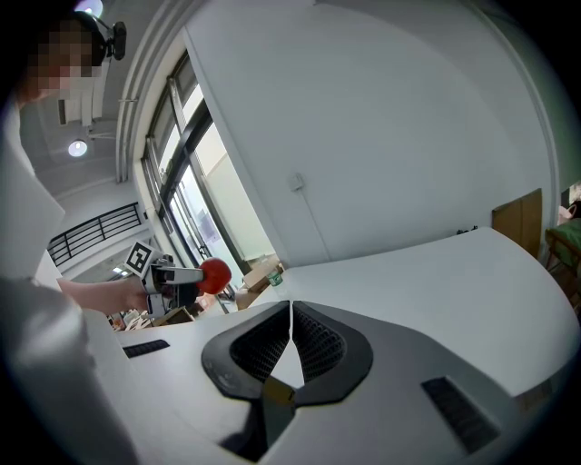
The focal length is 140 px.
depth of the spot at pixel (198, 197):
1.646 m
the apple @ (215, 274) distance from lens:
0.246 m
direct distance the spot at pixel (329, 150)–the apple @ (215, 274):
0.712 m
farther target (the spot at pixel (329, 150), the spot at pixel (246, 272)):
The spot at pixel (246, 272)
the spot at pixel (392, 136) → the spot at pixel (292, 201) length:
0.621 m
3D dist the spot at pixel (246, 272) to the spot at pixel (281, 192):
1.310 m
